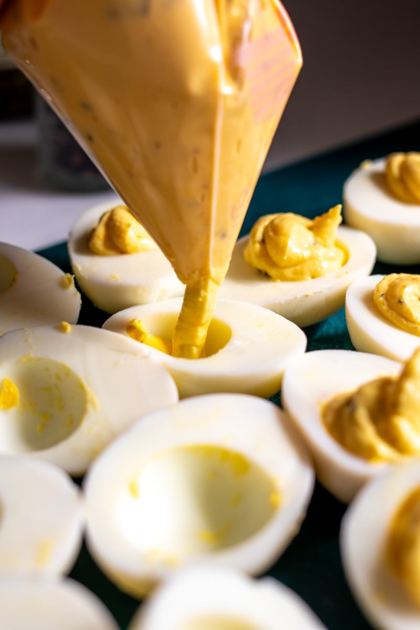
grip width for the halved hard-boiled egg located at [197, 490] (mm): 37
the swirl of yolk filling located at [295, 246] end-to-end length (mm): 26
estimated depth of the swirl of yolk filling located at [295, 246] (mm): 283
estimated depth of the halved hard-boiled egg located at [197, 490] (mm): 231
